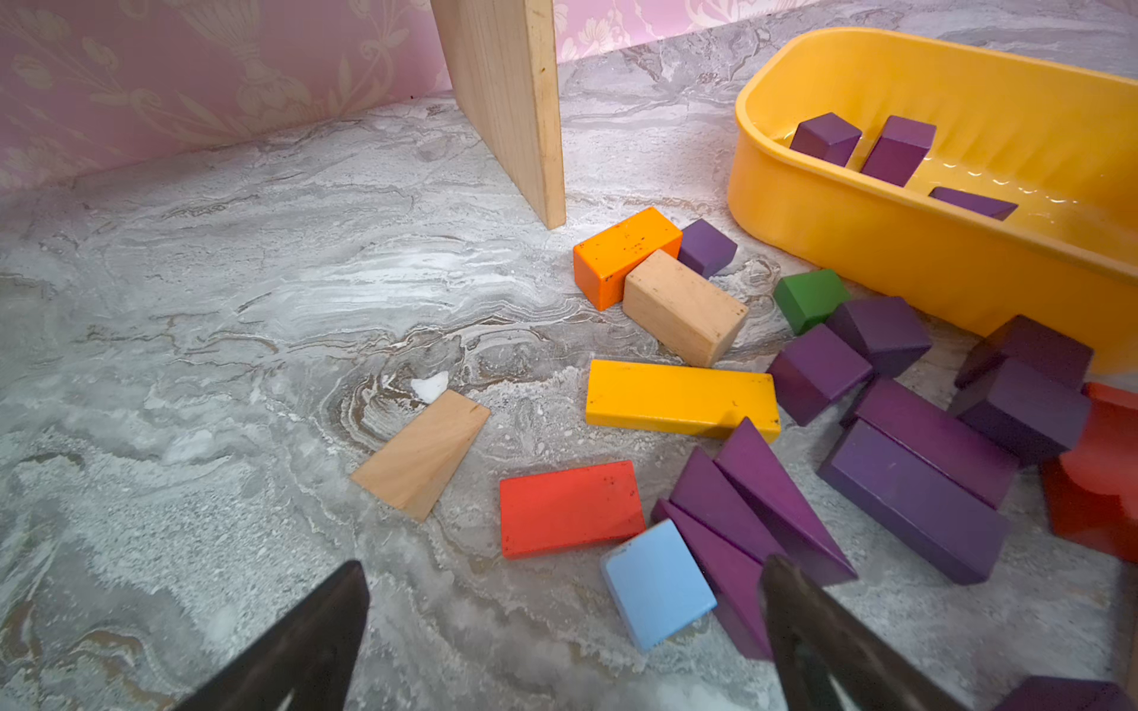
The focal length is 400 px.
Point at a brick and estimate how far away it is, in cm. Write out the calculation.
Location: (566, 509)
Edge pixels: (501, 520), (640, 499)
Span in pixels = sqrt((640 - 501)^2 + (520 - 499)^2) = 141 px
True span: about 6.0 cm
Distance from the camera = focal length * true span / span in pixels = 400 * 6.0 / 141 = 17.0 cm
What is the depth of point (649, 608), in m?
0.138
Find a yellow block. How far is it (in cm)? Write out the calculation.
Location: (642, 396)
Edge pixels: (588, 391), (777, 409)
Span in pixels = sqrt((777 - 588)^2 + (409 - 391)^2) = 190 px
True span: about 8.9 cm
Distance from the camera = focal length * true span / span in pixels = 400 * 8.9 / 190 = 18.7 cm
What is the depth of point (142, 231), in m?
0.311
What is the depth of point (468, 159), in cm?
33.6
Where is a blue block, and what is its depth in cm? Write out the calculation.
Location: (658, 586)
Edge pixels: (617, 607), (696, 563)
Span in pixels = sqrt((696 - 617)^2 + (607 - 563)^2) = 90 px
True span: about 3.1 cm
Distance from the camera = focal length * true span / span in pixels = 400 * 3.1 / 90 = 13.8 cm
